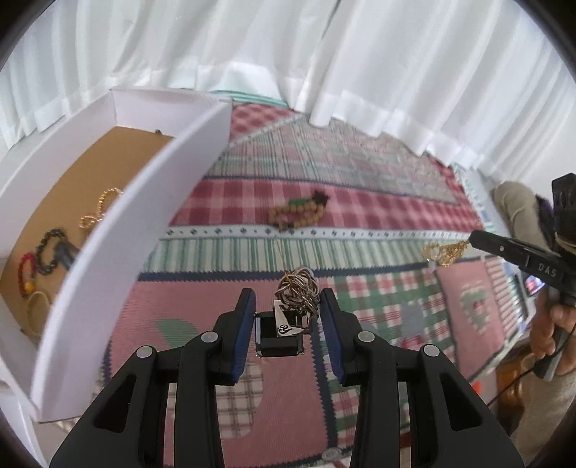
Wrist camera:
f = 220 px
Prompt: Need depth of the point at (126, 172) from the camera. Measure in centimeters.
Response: around 29.2 centimeters

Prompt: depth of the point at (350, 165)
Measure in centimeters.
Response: around 42.9 centimeters

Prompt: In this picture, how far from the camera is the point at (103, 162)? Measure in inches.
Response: around 11.5 inches

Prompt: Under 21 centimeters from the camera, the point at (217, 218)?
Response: no

